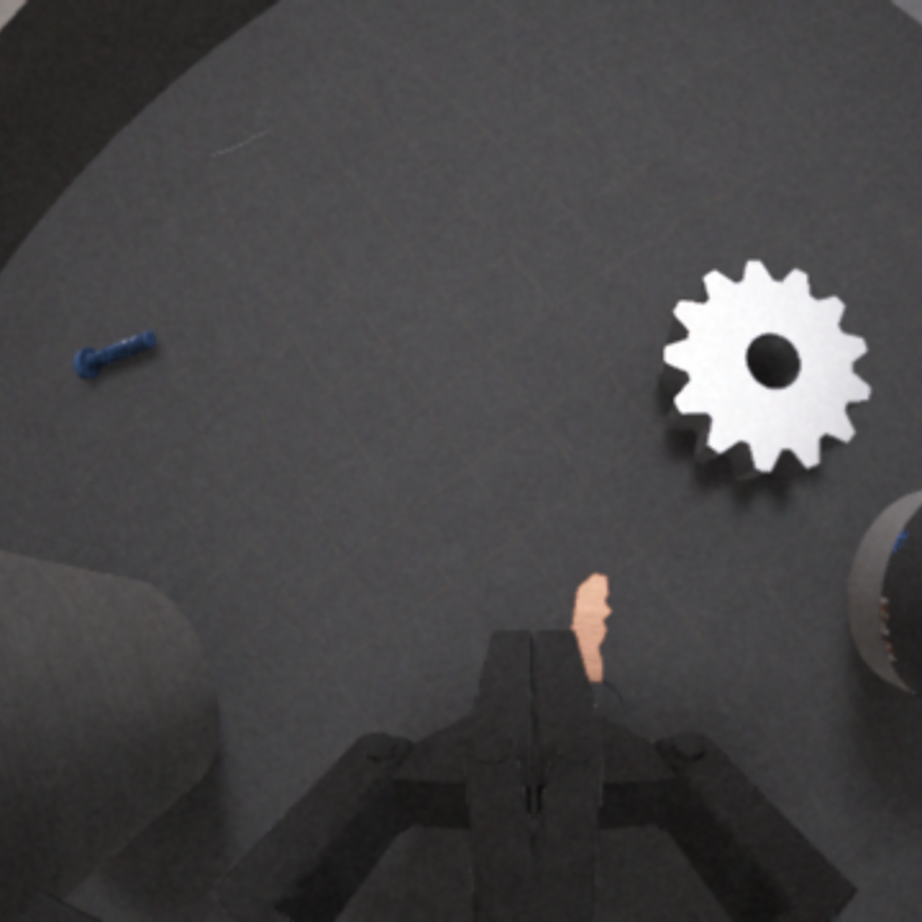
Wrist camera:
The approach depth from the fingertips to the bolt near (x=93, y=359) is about 4.3 cm.
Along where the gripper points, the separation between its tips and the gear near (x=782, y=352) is 1.4 cm.
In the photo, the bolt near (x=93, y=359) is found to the left of the gripper.
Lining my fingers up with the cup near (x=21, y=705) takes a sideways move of 7.8 cm left.
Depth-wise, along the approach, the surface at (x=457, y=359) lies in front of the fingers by 3.3 cm.
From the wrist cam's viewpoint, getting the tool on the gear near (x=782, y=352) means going up.
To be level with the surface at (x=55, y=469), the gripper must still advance 3.8 cm.
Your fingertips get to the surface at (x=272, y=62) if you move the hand 8.8 cm left, 15.0 cm up and 8.8 cm forward.
